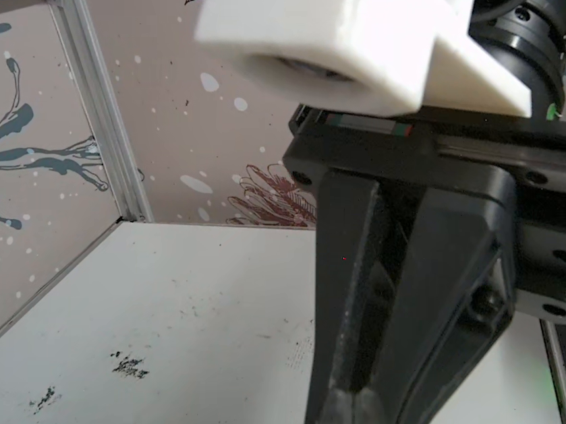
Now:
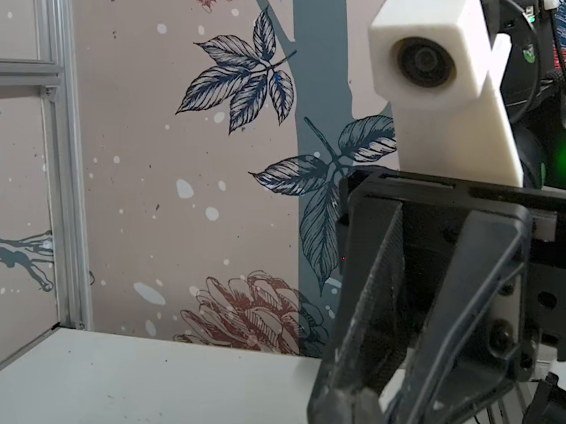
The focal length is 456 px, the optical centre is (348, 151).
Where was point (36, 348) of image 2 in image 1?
[105, 241]
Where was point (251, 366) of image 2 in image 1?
[299, 244]
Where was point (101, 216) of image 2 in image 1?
[136, 116]
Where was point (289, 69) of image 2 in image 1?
out of view
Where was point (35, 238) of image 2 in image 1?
[79, 145]
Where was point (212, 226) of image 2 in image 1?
[242, 116]
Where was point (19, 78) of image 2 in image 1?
out of view
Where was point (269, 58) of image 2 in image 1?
out of view
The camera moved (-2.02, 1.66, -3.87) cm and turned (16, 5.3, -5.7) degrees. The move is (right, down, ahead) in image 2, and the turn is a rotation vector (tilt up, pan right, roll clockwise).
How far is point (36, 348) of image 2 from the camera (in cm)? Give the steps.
In image 1: (105, 241)
Lens distortion: small, but non-square pixels can throw off triangulation
Estimated depth ≈ 72.9 cm
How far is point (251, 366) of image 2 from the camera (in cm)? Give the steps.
In image 1: (299, 244)
Lens distortion: small, but non-square pixels can throw off triangulation
Estimated depth ≈ 70.3 cm
